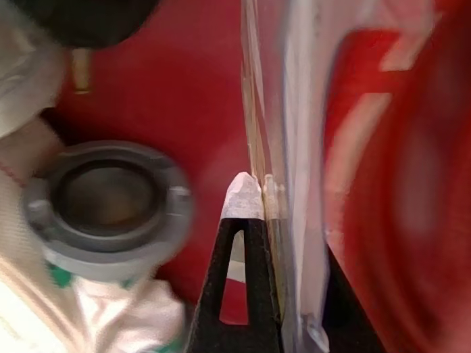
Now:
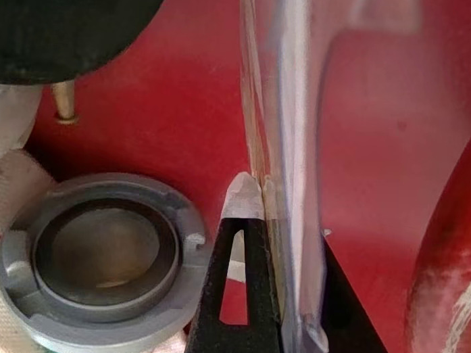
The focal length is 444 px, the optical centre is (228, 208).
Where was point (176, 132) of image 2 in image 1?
[167, 107]
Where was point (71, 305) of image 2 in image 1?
[80, 235]
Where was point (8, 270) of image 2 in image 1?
[32, 206]
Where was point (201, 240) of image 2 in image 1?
[185, 192]
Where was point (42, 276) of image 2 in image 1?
[59, 213]
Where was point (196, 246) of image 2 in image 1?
[180, 197]
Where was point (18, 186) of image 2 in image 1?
[38, 147]
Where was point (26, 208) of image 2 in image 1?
[45, 163]
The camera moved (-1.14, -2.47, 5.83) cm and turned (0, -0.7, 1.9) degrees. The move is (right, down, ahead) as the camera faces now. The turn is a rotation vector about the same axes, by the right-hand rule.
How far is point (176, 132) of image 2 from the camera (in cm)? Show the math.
Match in image 1: (167, 107)
Lens distortion: small
Without the rotation = (167, 107) rotated by (0, 0.7, -1.9) degrees = (169, 109)
Parallax in y = 109 − 132 = -23 px
Pixels from centre = 109 − 208 = -99 px
Depth = (focal length × move down − pixels from centre × move ahead) ÷ parallax = (444 × (-2.47) − (-99) × 5.83) ÷ (-23) = (-1096.68 − (-577.17)) ÷ (-23) = -519.51 ÷ (-23) = 22.6 cm
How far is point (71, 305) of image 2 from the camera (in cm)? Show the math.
Match in image 1: (80, 235)
Lens distortion: small
Without the rotation = (80, 235) rotated by (0, 0.7, -1.9) degrees = (87, 240)
Parallax in y = 240 − 305 = -65 px
Pixels from centre = 240 − 208 = 32 px
Depth = (focal length × move down − pixels from centre × move ahead) ÷ parallax = (444 × (-2.47) − 32 × 5.83) ÷ (-65) = (-1096.68 − 186.56) ÷ (-65) = -1283.24 ÷ (-65) = 19.7 cm
